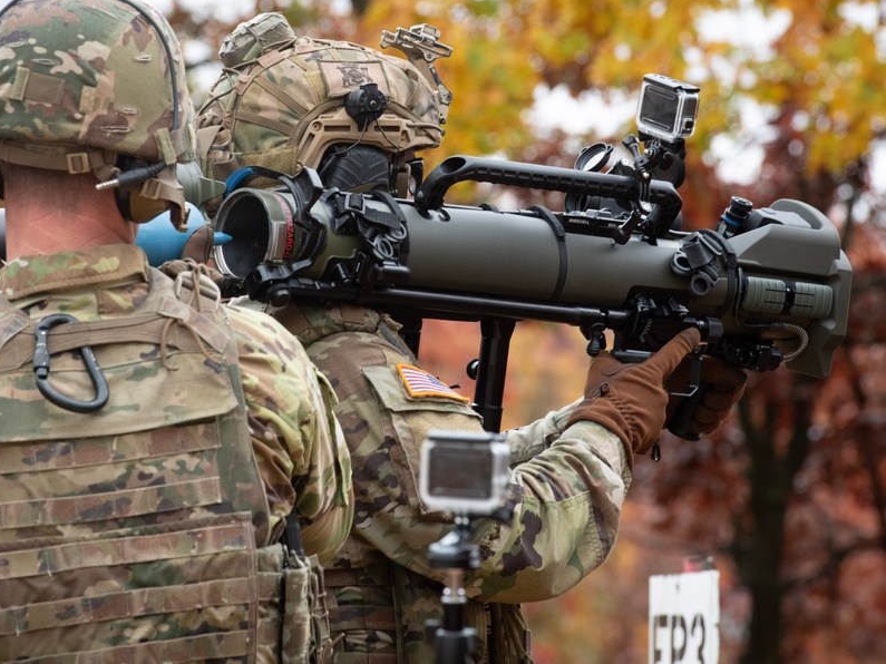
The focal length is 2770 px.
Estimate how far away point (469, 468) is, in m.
4.398
